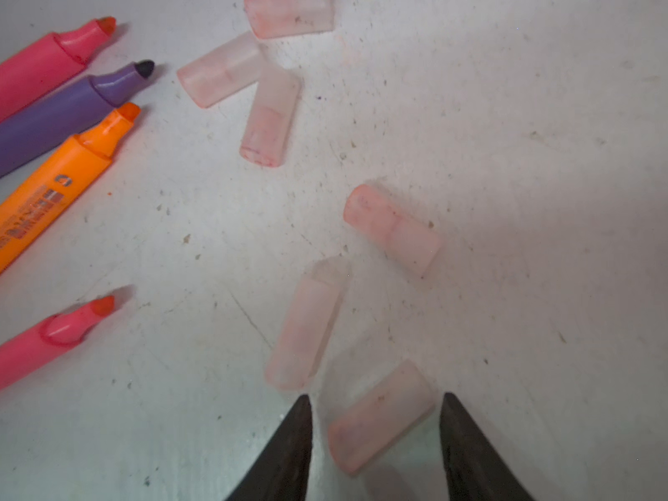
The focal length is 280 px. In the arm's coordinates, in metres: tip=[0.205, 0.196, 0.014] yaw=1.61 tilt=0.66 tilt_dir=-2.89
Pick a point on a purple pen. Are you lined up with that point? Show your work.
Purple pen: at (65, 109)
Going straight down, the gripper lands at: (371, 402)
Error right in the image ≈ -0.137 m
Error up in the image ≈ 0.113 m
Image right, in the arm's axes = (cos(yaw), sin(yaw)) = (cos(1.61), sin(1.61)) = (-0.039, 0.999)
Image up, in the arm's axes = (-sin(yaw), cos(yaw)) = (-0.999, -0.039)
Move = error right × image right + error up × image up = -0.137 × (-0.039, 0.999) + 0.113 × (-0.999, -0.039) = (-0.108, -0.141) m
Target = tip + move = (0.205, 0.196) + (-0.108, -0.141) = (0.097, 0.055) m
Length of the move = √((-0.108)² + (-0.141)²) = 0.178 m
Lined up (within 0.02 m)? 0.178 ≥ 0.02, so no
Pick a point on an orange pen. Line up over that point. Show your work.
Orange pen: at (51, 191)
Going straight down, the gripper lands at: (371, 402)
Error right in the image ≈ -0.137 m
Error up in the image ≈ 0.077 m
Image right, in the arm's axes = (cos(yaw), sin(yaw)) = (cos(1.61), sin(1.61)) = (-0.039, 0.999)
Image up, in the arm's axes = (-sin(yaw), cos(yaw)) = (-0.999, -0.039)
Move = error right × image right + error up × image up = -0.137 × (-0.039, 0.999) + 0.077 × (-0.999, -0.039) = (-0.072, -0.140) m
Target = tip + move = (0.205, 0.196) + (-0.072, -0.140) = (0.133, 0.056) m
Length of the move = √((-0.072)² + (-0.140)²) = 0.157 m
Lined up to begin with (within 0.02 m)? 0.157 ≥ 0.02, so no
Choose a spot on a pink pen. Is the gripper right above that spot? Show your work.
Pink pen: at (39, 65)
Going straight down, the gripper lands at: (371, 402)
Error right in the image ≈ -0.157 m
Error up in the image ≈ 0.137 m
Image right, in the arm's axes = (cos(yaw), sin(yaw)) = (cos(1.61), sin(1.61)) = (-0.039, 0.999)
Image up, in the arm's axes = (-sin(yaw), cos(yaw)) = (-0.999, -0.039)
Move = error right × image right + error up × image up = -0.157 × (-0.039, 0.999) + 0.137 × (-0.999, -0.039) = (-0.131, -0.162) m
Target = tip + move = (0.205, 0.196) + (-0.131, -0.162) = (0.074, 0.034) m
Length of the move = √((-0.131)² + (-0.162)²) = 0.208 m
Lined up (within 0.02 m)? 0.208 ≥ 0.02, so no
